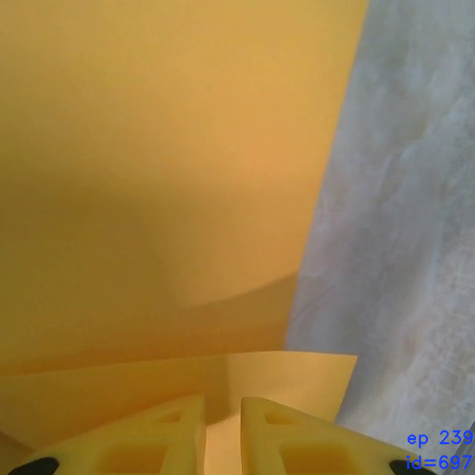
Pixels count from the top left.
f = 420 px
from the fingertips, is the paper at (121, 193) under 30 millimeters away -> no
